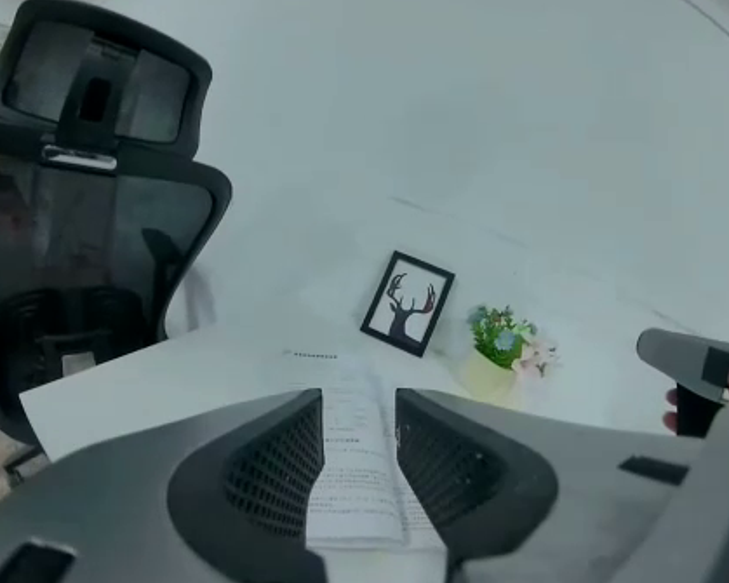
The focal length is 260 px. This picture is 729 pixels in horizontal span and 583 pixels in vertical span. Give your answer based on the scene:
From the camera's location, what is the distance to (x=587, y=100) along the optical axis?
1.379 feet

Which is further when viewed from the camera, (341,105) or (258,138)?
(258,138)

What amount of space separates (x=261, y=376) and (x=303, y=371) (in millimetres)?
58

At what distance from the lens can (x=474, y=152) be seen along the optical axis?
52.5 centimetres

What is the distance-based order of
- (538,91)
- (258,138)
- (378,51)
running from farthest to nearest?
(258,138)
(378,51)
(538,91)

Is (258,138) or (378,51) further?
(258,138)

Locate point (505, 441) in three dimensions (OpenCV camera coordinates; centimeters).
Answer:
(4.1, 4.4, 6.7)

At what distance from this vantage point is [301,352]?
1.314 feet

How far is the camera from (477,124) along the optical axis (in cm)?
50.9

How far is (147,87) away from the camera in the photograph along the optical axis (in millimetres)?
211

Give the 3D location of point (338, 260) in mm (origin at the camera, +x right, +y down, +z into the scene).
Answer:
(-66, -78, 650)

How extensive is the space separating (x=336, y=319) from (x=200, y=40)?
3.820 feet

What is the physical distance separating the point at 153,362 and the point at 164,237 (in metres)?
0.236

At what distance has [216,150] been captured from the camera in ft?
2.286

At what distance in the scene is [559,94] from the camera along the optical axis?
438 mm

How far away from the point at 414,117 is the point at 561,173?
370 mm

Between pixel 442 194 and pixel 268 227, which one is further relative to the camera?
pixel 268 227

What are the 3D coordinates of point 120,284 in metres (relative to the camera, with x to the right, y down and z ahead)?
(-0.458, -0.002, 0.390)

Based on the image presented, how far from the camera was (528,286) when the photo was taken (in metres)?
0.548

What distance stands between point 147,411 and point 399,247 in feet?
1.797

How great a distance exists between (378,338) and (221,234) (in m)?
0.566

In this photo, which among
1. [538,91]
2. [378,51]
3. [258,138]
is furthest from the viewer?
[258,138]

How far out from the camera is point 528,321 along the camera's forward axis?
560 millimetres
